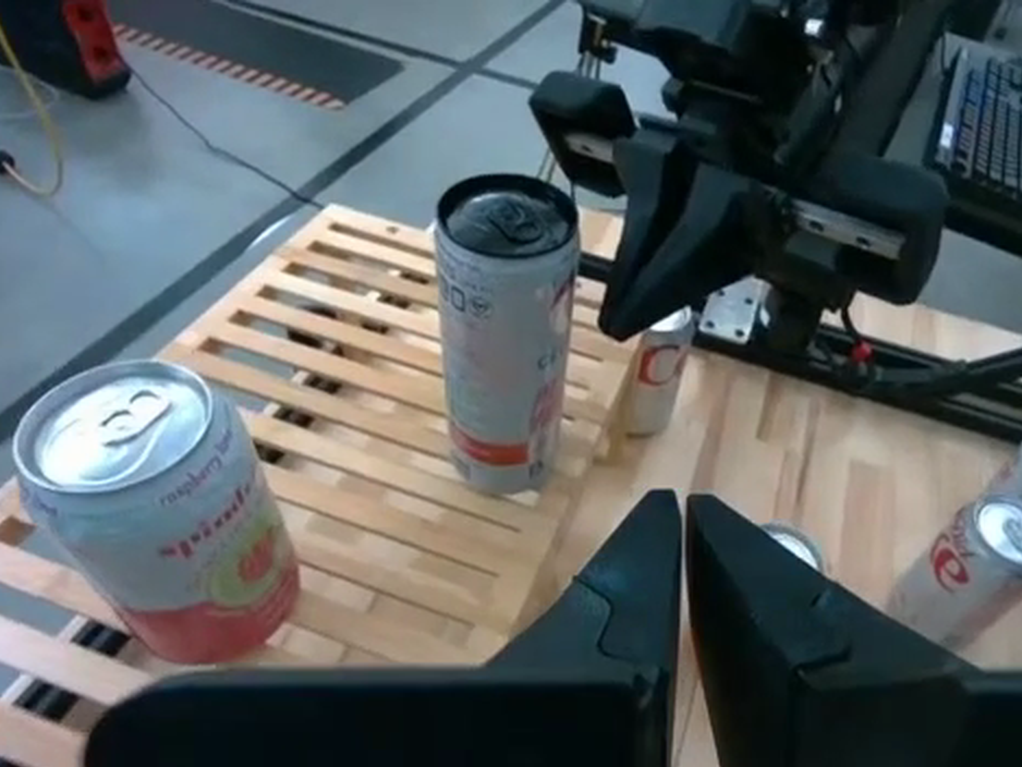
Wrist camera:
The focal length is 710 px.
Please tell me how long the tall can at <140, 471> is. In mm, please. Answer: 123 mm
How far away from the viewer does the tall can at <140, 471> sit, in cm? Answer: 21.0 cm
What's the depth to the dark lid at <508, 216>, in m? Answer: 0.270 m
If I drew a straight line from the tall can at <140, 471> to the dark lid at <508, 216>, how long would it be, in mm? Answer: 149 mm
